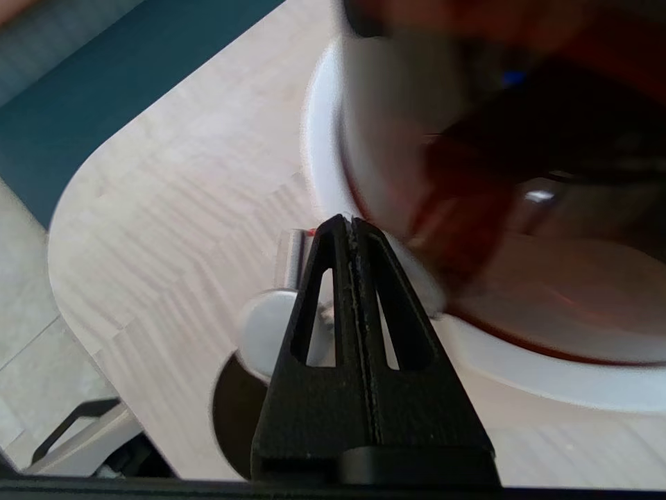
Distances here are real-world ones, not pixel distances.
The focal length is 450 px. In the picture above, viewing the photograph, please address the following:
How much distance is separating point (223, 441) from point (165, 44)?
951 mm

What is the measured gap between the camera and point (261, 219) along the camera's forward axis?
0.43 meters

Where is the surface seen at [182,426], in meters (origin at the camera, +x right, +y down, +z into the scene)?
(-0.125, 0.145, 0.360)

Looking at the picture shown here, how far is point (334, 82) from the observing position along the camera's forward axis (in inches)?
7.18

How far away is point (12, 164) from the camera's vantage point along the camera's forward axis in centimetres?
84.0

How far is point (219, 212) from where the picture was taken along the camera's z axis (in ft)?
1.42

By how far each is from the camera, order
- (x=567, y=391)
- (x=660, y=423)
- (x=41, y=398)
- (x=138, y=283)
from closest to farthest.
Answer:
(x=567, y=391) < (x=660, y=423) < (x=138, y=283) < (x=41, y=398)

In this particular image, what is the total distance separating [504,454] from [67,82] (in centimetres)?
103.7

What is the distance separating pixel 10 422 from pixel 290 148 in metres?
1.18

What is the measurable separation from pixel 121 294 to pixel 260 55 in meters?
0.31

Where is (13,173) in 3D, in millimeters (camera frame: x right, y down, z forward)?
(-626, -149, 830)

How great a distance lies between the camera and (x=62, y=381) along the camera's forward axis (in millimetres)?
1139

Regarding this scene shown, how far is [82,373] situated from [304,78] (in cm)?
104.9

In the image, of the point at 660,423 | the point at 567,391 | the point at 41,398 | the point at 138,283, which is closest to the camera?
the point at 567,391

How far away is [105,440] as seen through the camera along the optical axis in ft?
2.78

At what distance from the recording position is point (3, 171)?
834mm

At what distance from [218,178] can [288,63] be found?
0.528 ft

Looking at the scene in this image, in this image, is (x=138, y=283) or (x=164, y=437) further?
(x=138, y=283)

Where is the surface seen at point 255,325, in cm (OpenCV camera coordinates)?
(-2.0, 1.9, 11.3)

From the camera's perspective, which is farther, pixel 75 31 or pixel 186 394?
pixel 75 31

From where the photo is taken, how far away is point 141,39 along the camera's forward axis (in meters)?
0.94

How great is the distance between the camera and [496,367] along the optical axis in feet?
0.46

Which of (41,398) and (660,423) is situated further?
(41,398)
